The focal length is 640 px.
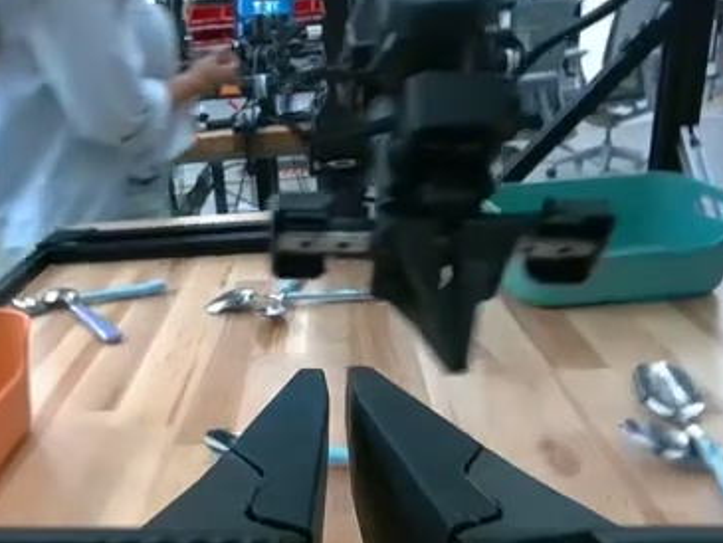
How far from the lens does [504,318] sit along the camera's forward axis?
0.562 m

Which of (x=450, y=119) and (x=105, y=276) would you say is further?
(x=105, y=276)

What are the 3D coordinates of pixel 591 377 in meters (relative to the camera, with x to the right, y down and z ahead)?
(0.158, 0.074, 0.466)

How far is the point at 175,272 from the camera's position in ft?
2.315

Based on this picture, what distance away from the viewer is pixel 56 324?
1.913 ft

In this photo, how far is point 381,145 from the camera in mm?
373

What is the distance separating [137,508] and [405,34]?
0.979ft

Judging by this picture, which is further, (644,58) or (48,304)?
(644,58)

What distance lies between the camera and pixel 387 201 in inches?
13.69

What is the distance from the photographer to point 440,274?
33.1 centimetres

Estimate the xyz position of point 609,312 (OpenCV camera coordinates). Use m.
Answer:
(0.206, 0.035, 0.567)

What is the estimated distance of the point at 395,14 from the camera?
0.348 meters

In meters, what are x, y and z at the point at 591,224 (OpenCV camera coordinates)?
(0.120, -0.024, 0.357)

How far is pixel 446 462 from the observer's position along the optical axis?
72 mm

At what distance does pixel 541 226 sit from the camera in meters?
0.360

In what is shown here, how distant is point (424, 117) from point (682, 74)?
51.4cm

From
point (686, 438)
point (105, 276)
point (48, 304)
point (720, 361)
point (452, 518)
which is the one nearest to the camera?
point (452, 518)

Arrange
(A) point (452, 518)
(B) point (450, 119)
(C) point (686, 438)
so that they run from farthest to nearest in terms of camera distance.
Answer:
1. (C) point (686, 438)
2. (B) point (450, 119)
3. (A) point (452, 518)

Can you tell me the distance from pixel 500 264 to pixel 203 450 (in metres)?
0.212

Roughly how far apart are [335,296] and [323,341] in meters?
0.092

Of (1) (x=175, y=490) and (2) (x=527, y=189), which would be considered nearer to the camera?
(1) (x=175, y=490)

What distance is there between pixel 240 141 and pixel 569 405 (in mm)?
1452

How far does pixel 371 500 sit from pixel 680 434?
1.174ft
